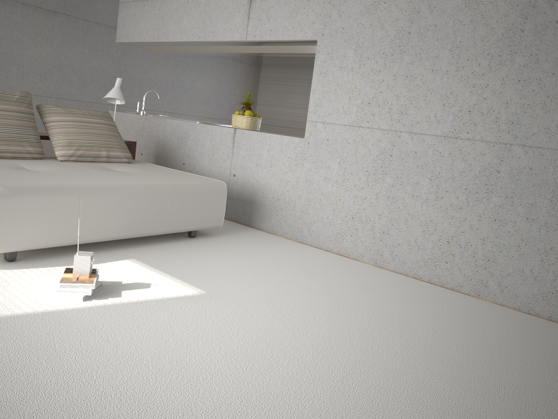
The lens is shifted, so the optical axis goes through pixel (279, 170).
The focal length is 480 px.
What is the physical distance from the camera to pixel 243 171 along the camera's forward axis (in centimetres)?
521

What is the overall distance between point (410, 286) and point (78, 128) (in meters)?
3.36

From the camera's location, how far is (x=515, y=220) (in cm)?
352

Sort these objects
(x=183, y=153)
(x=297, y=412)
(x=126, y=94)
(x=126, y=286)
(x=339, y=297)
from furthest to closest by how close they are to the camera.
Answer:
(x=126, y=94) > (x=183, y=153) > (x=339, y=297) > (x=126, y=286) > (x=297, y=412)

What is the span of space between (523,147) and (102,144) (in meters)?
3.74

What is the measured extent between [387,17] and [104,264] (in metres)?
3.03

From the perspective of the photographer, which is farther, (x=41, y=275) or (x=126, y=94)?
(x=126, y=94)

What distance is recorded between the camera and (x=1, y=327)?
7.42 feet

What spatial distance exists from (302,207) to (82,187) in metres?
2.10

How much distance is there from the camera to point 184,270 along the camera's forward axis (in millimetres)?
3432

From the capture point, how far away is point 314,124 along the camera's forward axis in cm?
464

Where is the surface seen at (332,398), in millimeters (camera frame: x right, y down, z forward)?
(223, 954, 2021)

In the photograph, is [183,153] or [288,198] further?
[183,153]

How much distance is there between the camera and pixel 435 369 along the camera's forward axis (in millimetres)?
2411

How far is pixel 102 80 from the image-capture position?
764 cm

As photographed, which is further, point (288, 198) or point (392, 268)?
point (288, 198)

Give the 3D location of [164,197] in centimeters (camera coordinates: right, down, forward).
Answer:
(-93, 21, 393)

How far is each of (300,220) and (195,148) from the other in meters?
1.71

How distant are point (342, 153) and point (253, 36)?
1682mm

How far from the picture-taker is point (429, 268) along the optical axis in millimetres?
3920

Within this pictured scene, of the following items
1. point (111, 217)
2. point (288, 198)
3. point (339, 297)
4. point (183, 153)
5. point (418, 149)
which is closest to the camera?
point (339, 297)

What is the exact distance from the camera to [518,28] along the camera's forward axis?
11.5 ft

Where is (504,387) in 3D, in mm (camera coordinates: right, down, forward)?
(1081, 1038, 2311)
